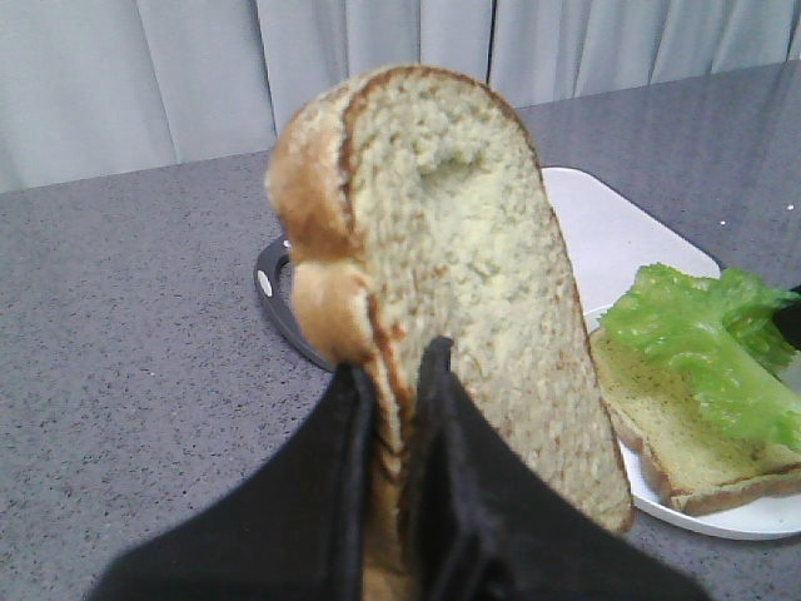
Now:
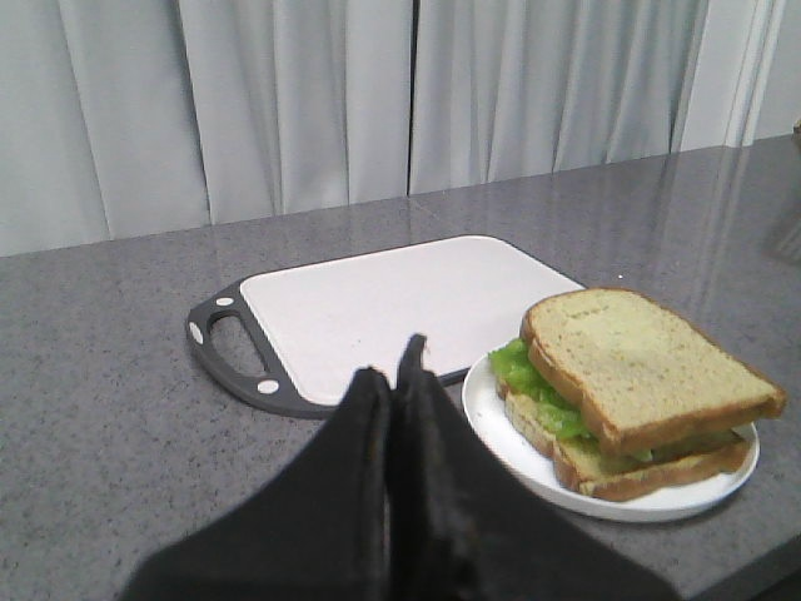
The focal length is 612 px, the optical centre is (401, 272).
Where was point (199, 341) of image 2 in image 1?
[268, 293]
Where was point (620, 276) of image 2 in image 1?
[722, 221]
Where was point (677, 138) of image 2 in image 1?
[797, 43]
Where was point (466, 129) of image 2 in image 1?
[554, 35]
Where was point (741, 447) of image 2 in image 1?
out of view
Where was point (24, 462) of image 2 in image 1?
[102, 420]
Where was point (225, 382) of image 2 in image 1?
[295, 342]
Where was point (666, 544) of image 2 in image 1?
[761, 563]
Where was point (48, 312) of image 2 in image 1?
[119, 247]
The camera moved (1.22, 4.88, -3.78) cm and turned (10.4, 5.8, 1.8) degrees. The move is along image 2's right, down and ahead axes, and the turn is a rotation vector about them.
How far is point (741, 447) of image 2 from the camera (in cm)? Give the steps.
In image 1: out of view, so can't triangulate
Depth ≈ 36.5 cm
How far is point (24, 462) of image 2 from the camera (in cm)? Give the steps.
In image 1: (102, 420)
Lens distortion: small
Corrected for the turn = (102, 420) rotated by (-10.4, -5.8, -1.8) degrees = (4, 570)
Disparity in y = 570 - 462 = 108 px
Pixels from centre = 570 - 272 = 298 px
Depth = (focal length · move down - pixels from centre · move ahead) / disparity = (612 · 4.88 - 298 · (-3.78)) / 108 = (2986.56 - (-1126.44)) / 108 = 4113 / 108 = 38.1 cm
